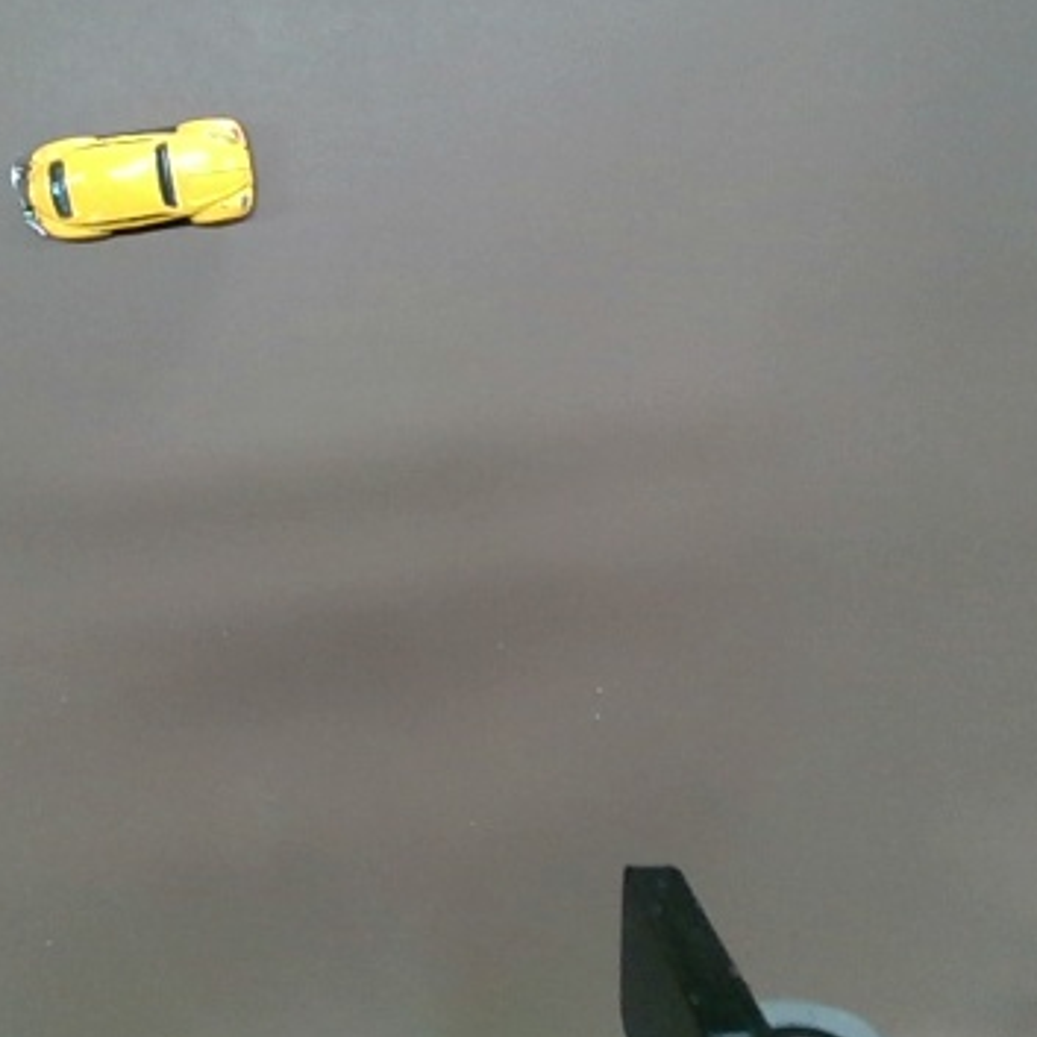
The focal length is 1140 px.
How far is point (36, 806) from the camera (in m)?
0.627
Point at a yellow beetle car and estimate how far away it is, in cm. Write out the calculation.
Position in the image: (89, 189)
Edges: (17, 196), (250, 166)
Apparent size = sqrt((250 - 17)^2 + (196 - 166)^2) = 235 px
Actual size: about 11.2 cm
Distance from the camera = focal length * actual size / apparent size = 1140 * 11.2 / 235 = 54.3 cm
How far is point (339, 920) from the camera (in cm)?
65.0
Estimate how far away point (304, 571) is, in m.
0.601
